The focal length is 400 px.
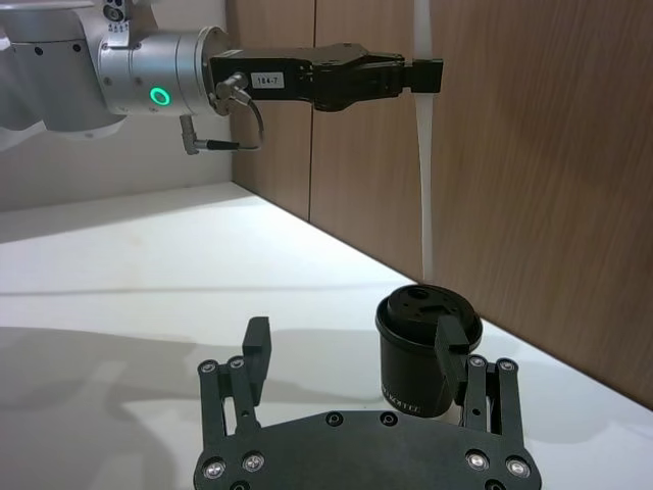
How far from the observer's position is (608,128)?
36.5cm

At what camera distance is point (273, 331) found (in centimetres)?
48.0

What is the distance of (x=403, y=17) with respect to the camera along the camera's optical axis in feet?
1.691

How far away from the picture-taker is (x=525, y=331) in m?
0.479

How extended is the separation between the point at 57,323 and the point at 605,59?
2.100 feet

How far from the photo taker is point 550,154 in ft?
1.350

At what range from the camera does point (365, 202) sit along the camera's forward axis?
2.158 feet

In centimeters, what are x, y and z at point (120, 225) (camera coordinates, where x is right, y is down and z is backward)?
(-38.2, -3.7, -73.3)

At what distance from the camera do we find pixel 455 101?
485 millimetres

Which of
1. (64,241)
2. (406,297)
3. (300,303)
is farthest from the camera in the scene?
(64,241)

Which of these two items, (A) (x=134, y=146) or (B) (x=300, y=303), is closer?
(B) (x=300, y=303)

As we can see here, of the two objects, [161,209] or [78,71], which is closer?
[78,71]

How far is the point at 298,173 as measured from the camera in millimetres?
788

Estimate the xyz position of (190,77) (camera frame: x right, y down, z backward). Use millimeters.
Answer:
(-87, -106, -251)

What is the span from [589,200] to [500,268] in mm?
130

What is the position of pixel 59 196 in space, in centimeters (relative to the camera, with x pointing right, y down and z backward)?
(-56.9, -10.3, -84.1)

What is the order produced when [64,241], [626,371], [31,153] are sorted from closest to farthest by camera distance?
[626,371]
[64,241]
[31,153]

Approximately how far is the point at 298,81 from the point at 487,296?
0.387 meters

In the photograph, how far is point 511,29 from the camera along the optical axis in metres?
0.413

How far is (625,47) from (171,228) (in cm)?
67.9

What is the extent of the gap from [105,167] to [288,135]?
1.368 feet

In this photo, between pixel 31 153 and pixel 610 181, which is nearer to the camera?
pixel 610 181

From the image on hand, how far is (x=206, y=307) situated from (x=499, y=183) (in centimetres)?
39.1
